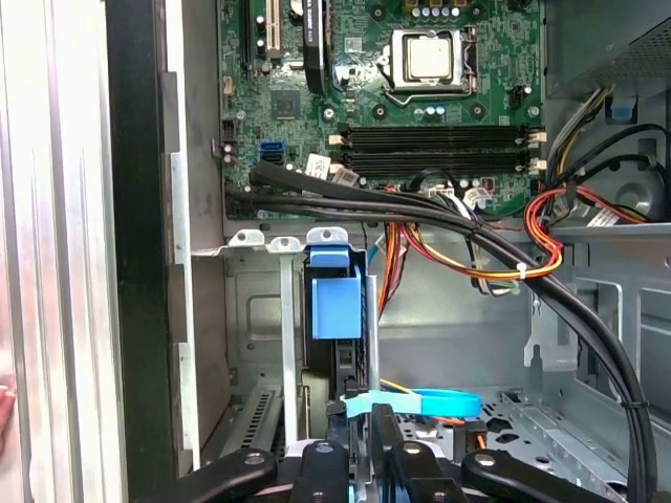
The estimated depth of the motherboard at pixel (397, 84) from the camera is 0.31 meters.
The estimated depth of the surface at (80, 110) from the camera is 0.33 meters.
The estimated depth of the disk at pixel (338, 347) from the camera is 0.18 meters.
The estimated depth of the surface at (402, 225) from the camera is 0.26 meters.
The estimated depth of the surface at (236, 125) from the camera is 0.30 meters.
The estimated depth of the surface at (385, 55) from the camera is 0.31 meters.
